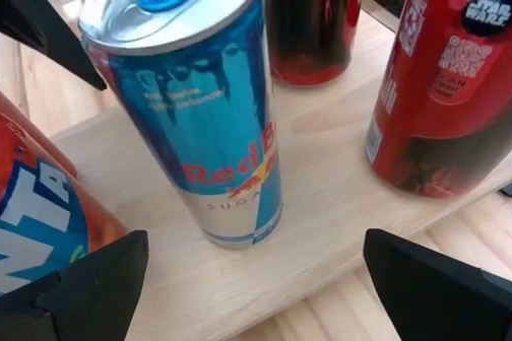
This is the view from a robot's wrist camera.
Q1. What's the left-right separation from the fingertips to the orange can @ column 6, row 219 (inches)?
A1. Left 3.1 in

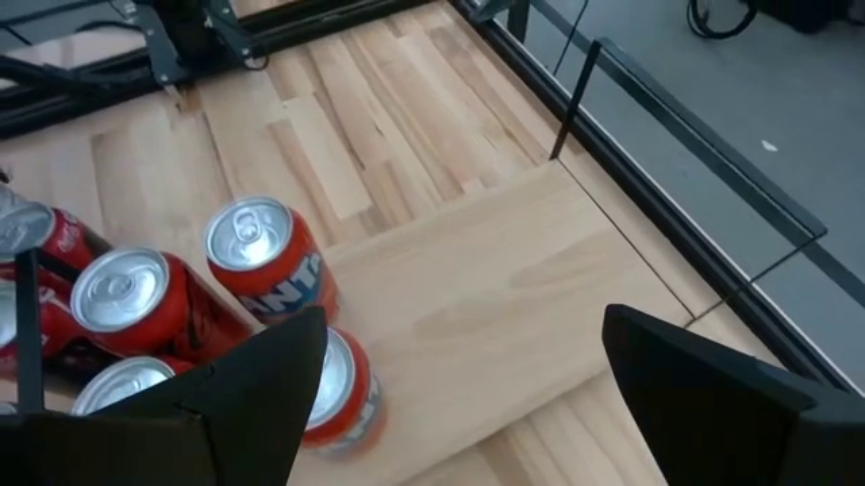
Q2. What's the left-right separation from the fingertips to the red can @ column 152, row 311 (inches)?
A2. Left 6.5 in

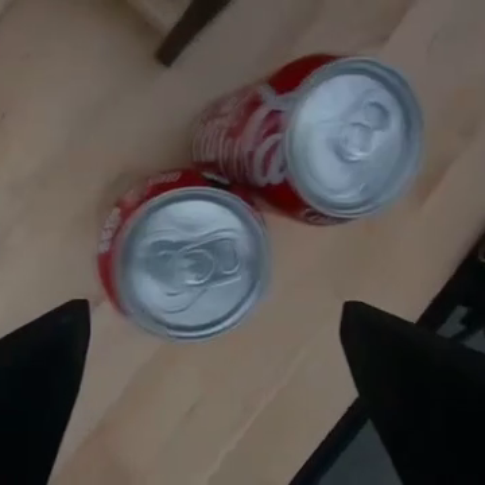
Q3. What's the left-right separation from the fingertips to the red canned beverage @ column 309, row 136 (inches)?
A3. Right 1.4 in

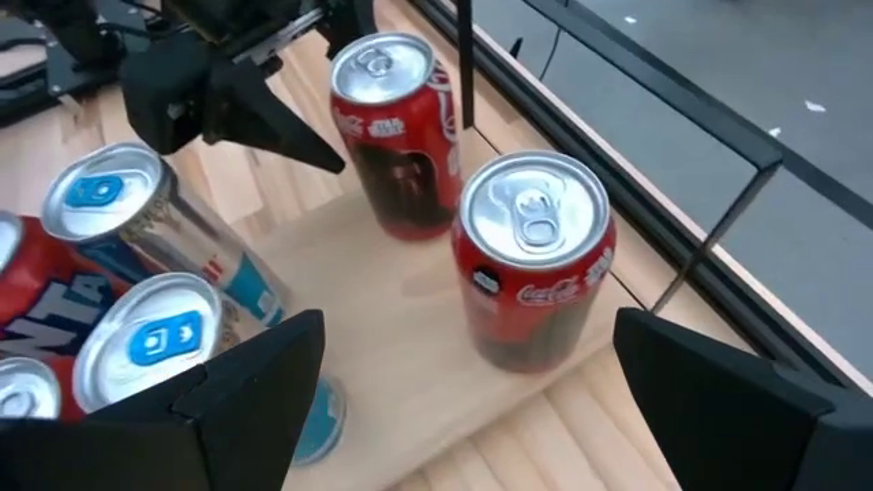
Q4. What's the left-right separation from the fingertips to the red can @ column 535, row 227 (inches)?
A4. Right 1.1 in

